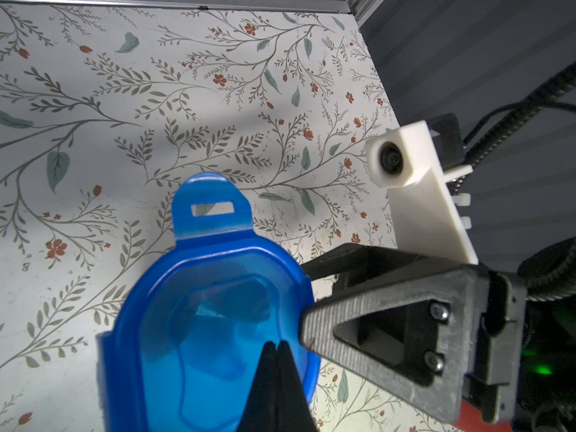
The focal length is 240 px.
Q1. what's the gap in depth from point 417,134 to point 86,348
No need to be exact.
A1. About 5 cm

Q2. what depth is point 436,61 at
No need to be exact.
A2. About 43 cm

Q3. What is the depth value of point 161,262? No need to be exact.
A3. About 8 cm

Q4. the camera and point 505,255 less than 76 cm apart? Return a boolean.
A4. True

